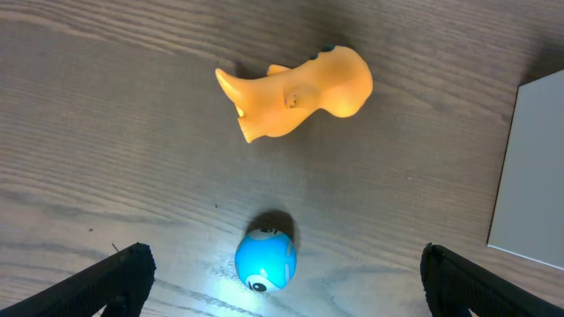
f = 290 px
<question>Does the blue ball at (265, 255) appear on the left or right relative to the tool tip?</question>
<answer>Left.</answer>
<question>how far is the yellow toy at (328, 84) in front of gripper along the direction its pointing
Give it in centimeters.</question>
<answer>Roughly 19.5 cm.</answer>
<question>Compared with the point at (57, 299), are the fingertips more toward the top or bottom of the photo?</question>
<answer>Top.</answer>
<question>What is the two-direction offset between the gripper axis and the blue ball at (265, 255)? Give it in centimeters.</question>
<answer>1.6 cm to the left, 11.5 cm down.</answer>
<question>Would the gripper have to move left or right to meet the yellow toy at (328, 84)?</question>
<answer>Right.</answer>
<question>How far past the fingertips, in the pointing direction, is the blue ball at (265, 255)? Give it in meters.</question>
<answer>Roughly 0.118 m.</answer>
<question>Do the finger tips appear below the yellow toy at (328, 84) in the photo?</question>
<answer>Yes.</answer>
